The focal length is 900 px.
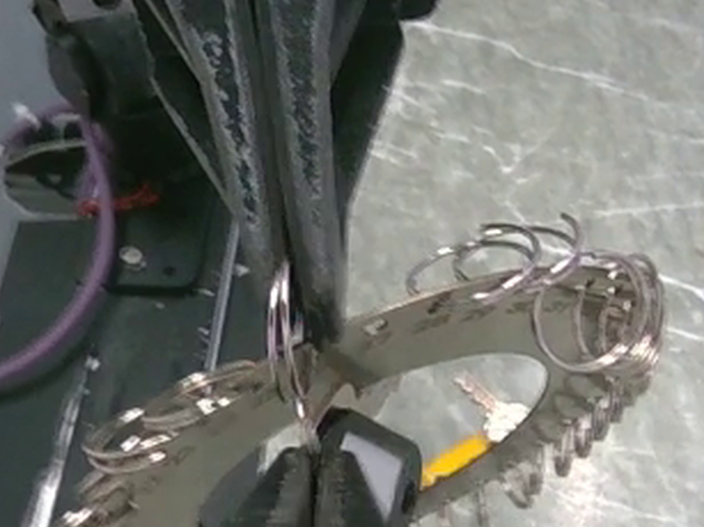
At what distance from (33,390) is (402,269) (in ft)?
0.681

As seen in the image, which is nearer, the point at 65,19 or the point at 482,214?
the point at 65,19

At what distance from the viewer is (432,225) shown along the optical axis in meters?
0.517

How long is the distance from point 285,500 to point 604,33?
544 millimetres

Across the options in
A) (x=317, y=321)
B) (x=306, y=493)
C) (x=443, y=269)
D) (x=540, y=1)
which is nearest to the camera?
(x=306, y=493)

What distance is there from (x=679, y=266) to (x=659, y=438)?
10.4cm

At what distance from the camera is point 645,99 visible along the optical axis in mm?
561

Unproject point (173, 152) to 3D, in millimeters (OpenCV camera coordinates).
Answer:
(-101, -62, 516)

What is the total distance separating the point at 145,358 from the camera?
1.561ft

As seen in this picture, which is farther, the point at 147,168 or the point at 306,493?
the point at 147,168

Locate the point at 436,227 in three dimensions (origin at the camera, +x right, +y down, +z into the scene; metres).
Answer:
(0.048, -0.019, 0.516)

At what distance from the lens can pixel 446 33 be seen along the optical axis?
24.00 inches

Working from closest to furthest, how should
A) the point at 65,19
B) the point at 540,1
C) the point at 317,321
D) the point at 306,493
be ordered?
the point at 306,493
the point at 317,321
the point at 65,19
the point at 540,1

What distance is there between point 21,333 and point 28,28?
25.5cm

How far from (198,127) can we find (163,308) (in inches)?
13.37

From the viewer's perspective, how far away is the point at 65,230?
1.731 feet

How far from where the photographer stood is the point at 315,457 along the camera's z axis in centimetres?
13.9

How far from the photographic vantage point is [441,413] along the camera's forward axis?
1.466 ft

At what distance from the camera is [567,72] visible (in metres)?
0.580

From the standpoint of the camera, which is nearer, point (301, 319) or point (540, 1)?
point (301, 319)

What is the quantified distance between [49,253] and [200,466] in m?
0.386

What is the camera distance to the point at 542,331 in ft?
0.564

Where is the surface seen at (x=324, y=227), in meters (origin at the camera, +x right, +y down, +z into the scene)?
(-0.004, -0.005, 0.135)
